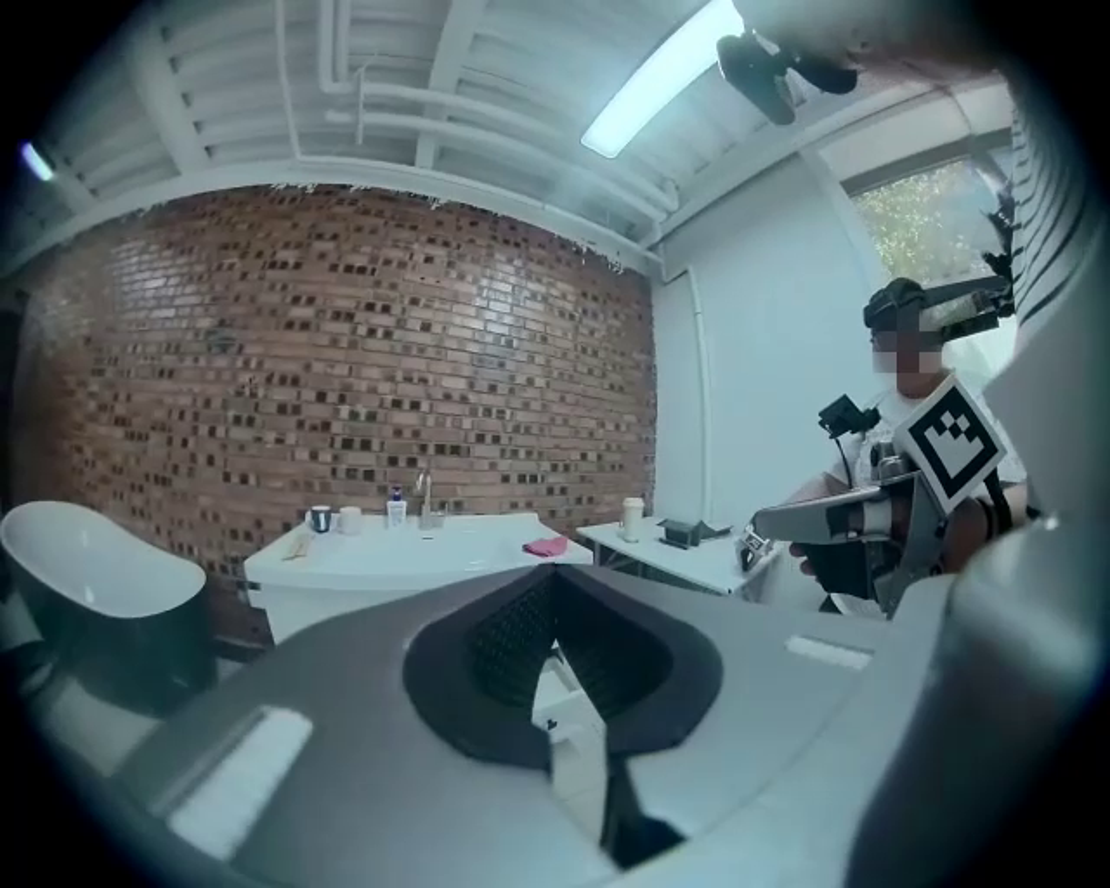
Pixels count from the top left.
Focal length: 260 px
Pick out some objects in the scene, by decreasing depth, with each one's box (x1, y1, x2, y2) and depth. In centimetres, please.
- white cup: [619, 498, 645, 543], 109.6 cm
- silver faucet: [416, 468, 446, 531], 99.2 cm
- pink cloth: [522, 536, 569, 557], 88.9 cm
- white cup: [338, 506, 362, 536], 82.1 cm
- dark blue mug: [305, 506, 333, 534], 75.3 cm
- white bathtub: [245, 513, 593, 643], 59.4 cm

